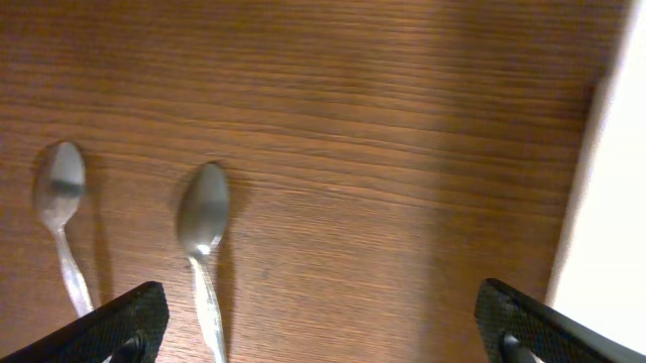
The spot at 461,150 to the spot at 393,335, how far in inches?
4.0
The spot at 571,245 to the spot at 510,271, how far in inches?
1.1
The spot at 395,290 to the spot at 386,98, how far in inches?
3.7
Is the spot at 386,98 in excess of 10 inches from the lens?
no
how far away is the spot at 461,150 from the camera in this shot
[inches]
5.6
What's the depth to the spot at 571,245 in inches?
5.7
